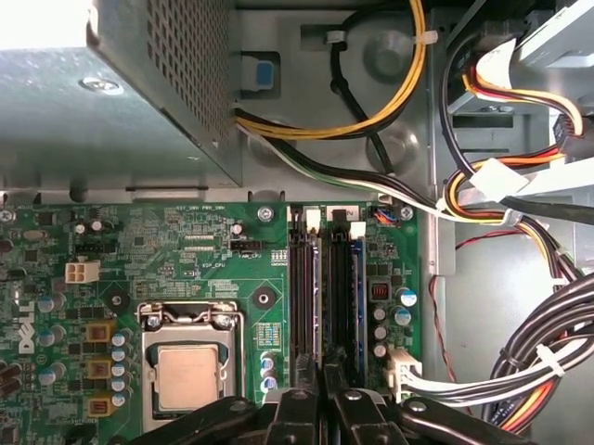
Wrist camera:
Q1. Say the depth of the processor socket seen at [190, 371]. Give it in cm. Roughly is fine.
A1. Around 18 centimeters.

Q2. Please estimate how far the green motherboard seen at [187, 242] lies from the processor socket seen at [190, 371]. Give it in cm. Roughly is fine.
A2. Around 6 centimeters.

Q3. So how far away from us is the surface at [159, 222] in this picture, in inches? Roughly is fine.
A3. Around 7 inches.

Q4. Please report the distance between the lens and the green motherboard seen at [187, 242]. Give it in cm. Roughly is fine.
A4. Around 19 centimeters.

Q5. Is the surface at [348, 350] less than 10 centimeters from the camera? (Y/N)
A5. N.

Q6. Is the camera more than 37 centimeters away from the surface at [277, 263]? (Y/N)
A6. N.

